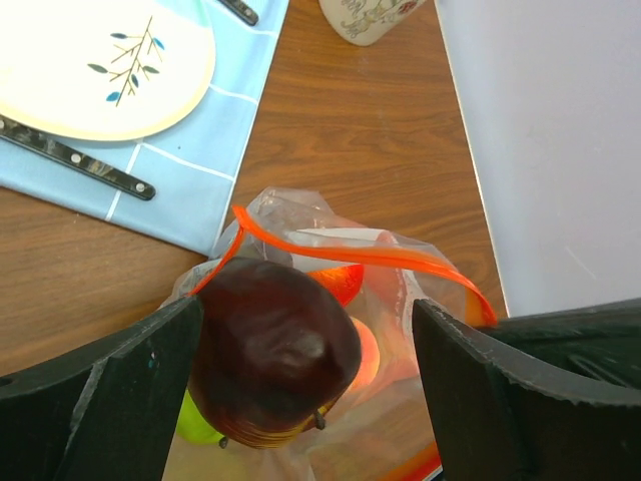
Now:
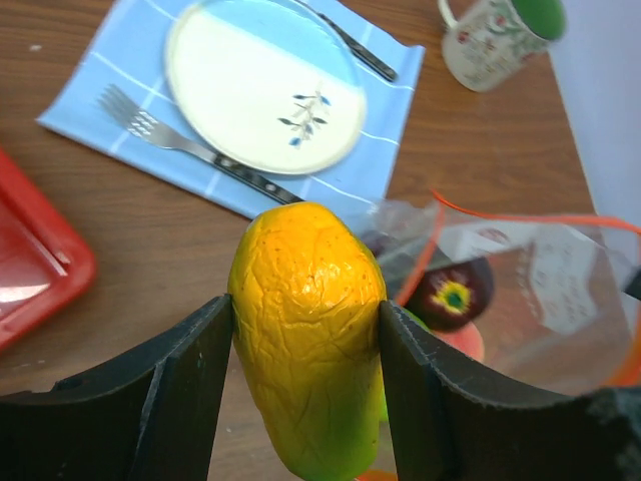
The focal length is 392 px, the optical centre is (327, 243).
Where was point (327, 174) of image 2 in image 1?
[163, 140]
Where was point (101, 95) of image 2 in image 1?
out of view
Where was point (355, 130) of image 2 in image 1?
[199, 84]
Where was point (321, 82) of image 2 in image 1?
[152, 18]
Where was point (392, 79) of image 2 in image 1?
[252, 22]
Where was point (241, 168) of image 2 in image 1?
[26, 132]
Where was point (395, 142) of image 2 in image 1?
[254, 101]
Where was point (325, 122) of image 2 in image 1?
[156, 72]
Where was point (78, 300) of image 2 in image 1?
out of view
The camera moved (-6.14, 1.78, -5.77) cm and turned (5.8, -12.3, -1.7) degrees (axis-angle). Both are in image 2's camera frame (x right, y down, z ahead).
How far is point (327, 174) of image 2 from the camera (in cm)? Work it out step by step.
Match in image 1: (163, 140)
Lens distortion: small
Corrected for the turn = (163, 140) rotated by (-5.8, 12.3, 1.7) degrees = (260, 183)
Shift in x = 260 - 327 = -67 px
Pixels from centre = 260 - 327 = -67 px
Depth = (focal length * move right - pixels from centre * move ahead) / shift = (392 * (-6.14) - (-67) * (-5.77)) / (-67) = (-2406.88 - 386.59) / (-67) = -2793.47 / (-67) = 41.7 cm
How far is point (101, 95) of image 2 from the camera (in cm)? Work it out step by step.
Match in image 1: out of view, so can't triangulate
Depth ~ 32.9 cm
